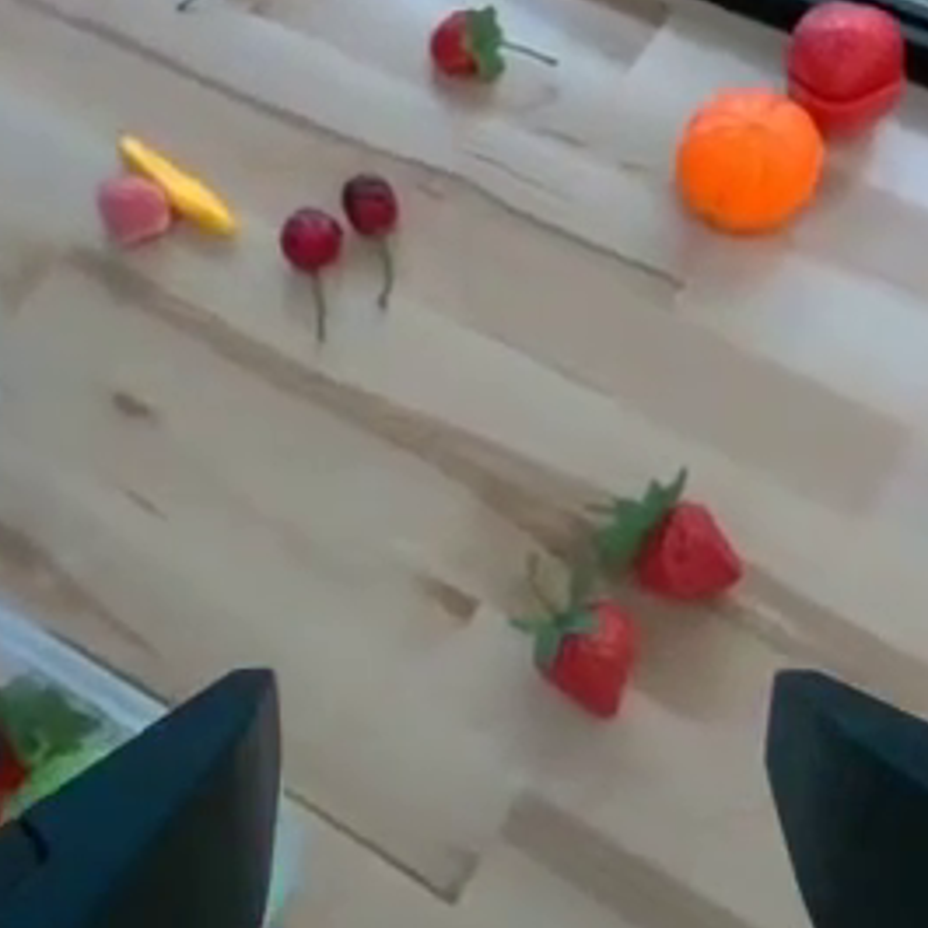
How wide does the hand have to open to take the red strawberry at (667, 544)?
0.031 meters
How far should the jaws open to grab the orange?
0.052 meters
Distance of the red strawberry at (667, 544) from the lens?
0.359 meters
